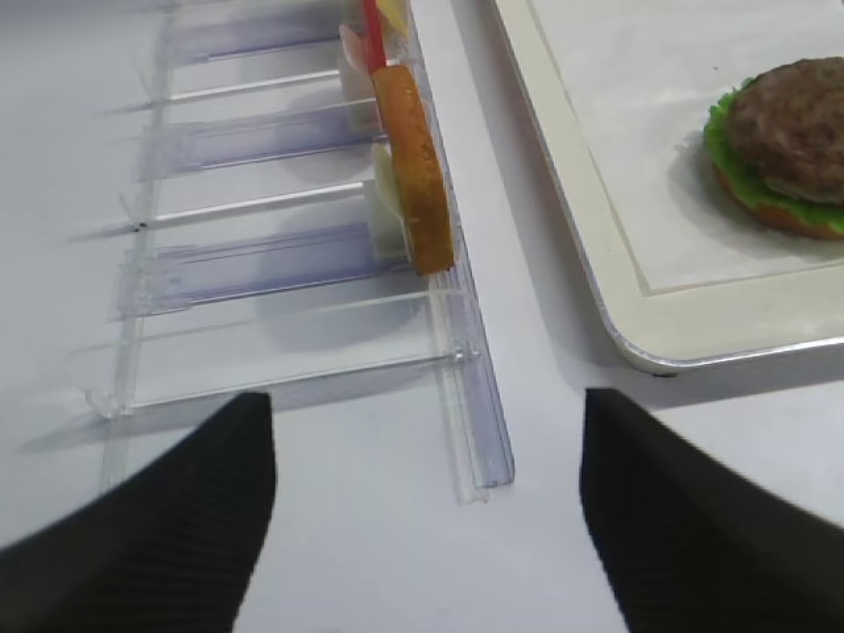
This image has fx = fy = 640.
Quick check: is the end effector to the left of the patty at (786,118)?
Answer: yes
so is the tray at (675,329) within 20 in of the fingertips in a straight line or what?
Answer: yes
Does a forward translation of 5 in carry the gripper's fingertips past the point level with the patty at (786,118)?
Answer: no
